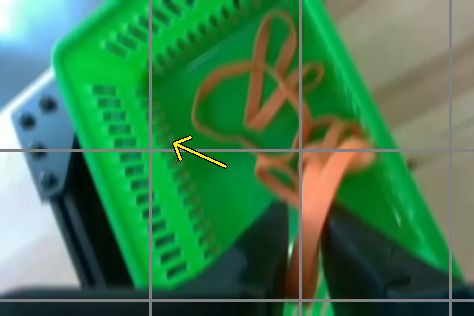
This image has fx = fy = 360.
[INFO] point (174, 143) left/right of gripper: left
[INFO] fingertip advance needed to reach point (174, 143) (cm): 8.4
